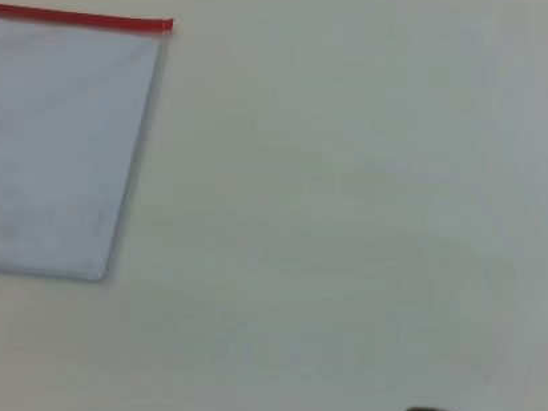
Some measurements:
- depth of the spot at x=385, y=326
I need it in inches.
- About 20.1 in.
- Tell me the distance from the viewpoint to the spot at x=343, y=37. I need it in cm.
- About 65.1 cm.
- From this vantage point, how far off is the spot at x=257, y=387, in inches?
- About 19.1 in.
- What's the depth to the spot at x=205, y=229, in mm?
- About 546 mm.
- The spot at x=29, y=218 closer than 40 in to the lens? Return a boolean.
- True
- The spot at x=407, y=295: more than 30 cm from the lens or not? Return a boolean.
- True
